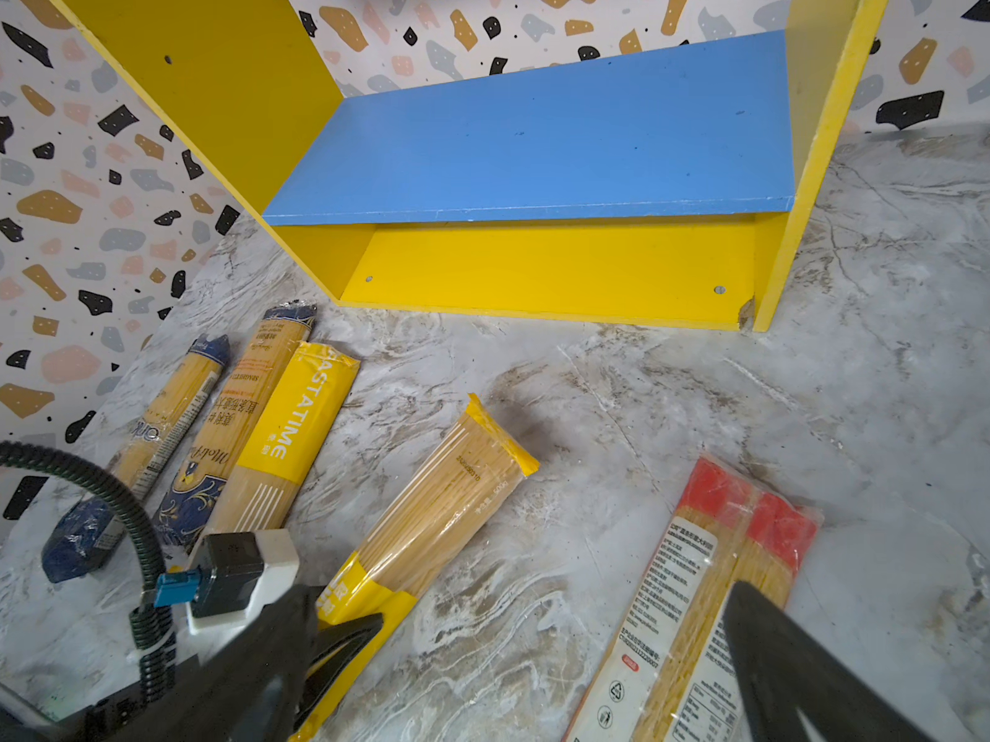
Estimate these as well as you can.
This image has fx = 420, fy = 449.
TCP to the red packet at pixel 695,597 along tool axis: 12 cm
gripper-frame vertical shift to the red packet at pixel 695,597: 16 cm down
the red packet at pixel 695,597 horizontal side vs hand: Right
